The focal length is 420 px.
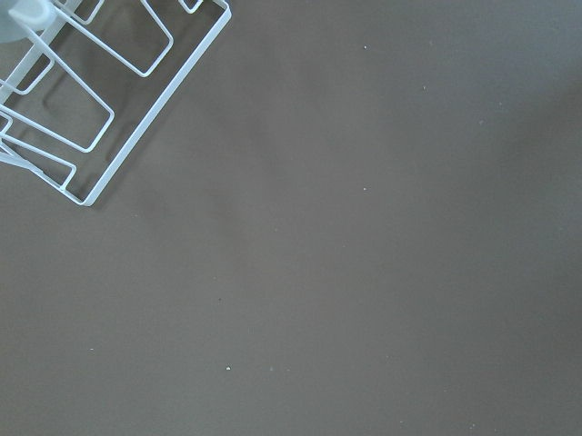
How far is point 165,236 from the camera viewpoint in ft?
1.251

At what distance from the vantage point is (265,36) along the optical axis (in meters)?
0.391

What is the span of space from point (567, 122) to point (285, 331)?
12.42 inches

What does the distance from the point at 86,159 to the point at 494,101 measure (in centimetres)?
37.4

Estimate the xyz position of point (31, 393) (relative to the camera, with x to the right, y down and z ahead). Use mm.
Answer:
(-232, 155, 375)

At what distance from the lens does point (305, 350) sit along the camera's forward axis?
0.372 meters

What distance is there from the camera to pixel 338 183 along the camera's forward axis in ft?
1.251

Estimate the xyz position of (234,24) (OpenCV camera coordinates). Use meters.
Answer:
(-0.053, -0.182, 0.393)

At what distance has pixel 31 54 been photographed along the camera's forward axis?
0.390 meters

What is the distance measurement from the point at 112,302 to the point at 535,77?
0.433m

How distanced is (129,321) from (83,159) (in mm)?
153

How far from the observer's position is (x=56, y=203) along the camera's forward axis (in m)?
0.385

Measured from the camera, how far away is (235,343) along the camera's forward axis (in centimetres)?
37.4

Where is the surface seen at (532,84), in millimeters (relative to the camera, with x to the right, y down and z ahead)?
(219, -124, 383)

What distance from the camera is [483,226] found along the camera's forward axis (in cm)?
37.6

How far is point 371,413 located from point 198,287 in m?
0.187

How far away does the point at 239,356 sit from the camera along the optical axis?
373mm

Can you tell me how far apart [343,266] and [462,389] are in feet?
0.485
